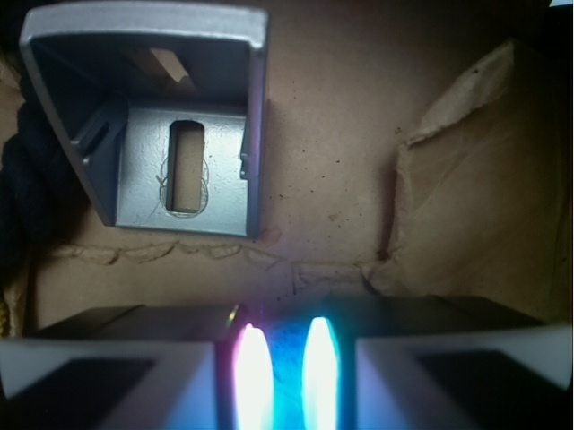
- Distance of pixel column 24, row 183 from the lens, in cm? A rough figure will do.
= 7
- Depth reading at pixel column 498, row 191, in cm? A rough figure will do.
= 8
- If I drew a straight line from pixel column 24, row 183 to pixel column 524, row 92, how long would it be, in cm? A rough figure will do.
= 14
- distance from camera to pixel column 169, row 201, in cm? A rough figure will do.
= 8
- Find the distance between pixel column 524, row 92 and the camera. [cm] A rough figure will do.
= 8
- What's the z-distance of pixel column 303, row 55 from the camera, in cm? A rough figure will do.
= 8
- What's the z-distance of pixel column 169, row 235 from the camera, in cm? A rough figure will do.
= 9
